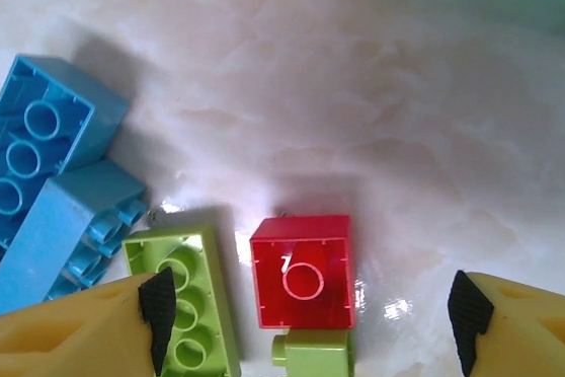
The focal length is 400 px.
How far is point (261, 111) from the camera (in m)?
0.144
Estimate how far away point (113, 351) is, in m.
0.068
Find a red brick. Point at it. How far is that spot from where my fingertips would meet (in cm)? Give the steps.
Where the fingertips would meet: at (310, 292), depth ≈ 9.3 cm
Red brick: at (301, 272), depth ≈ 13.1 cm
Ahead = object depth - fingertip depth = 13.1 - 9.3 = 3.8 cm
Right of the fingertips ≈ -0.3 cm
Down from the fingertips ≈ 0.8 cm
Straight-line distance = √(ahead² + right² + down²) = √(3.8² + (-0.3)² + 0.8²) = 3.9 cm
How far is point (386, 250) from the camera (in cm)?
14.5
